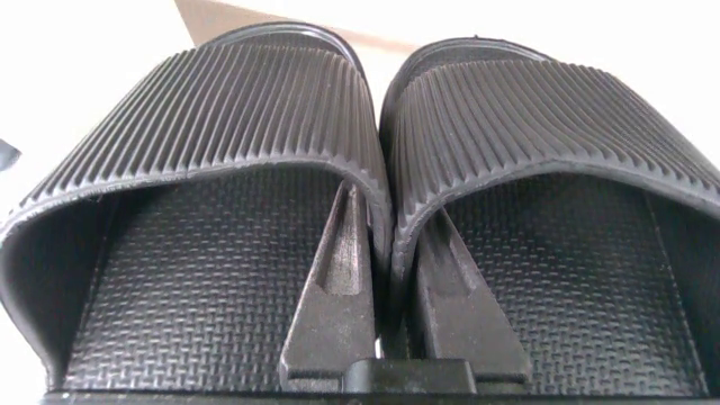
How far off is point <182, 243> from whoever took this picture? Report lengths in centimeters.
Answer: approx. 13.4 cm
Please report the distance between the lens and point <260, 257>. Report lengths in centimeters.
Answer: approx. 13.2 cm
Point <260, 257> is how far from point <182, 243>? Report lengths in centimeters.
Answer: approx. 2.9 cm
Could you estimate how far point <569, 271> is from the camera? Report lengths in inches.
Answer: approx. 5.1 in
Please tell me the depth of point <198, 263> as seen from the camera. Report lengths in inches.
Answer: approx. 5.1 in
